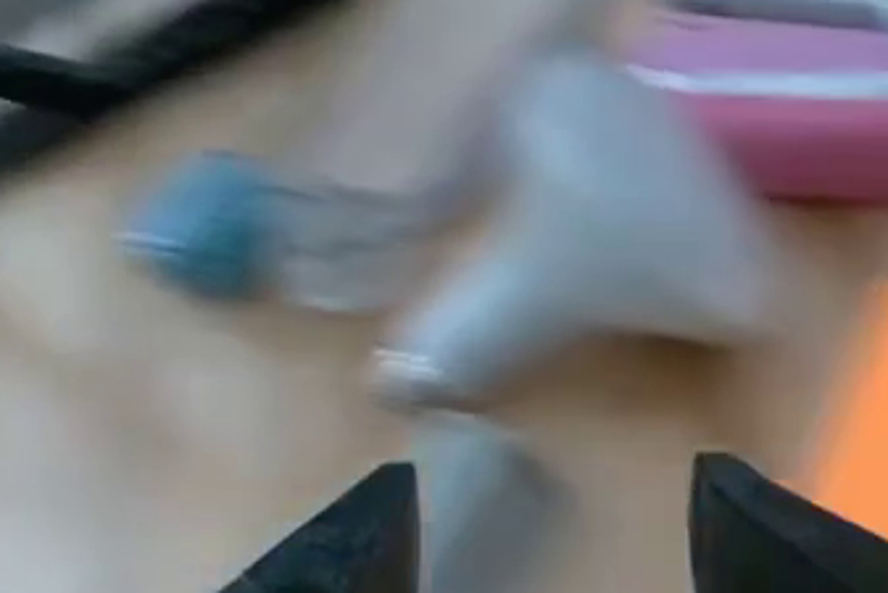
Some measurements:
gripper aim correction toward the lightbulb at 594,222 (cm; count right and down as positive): [2, -1]
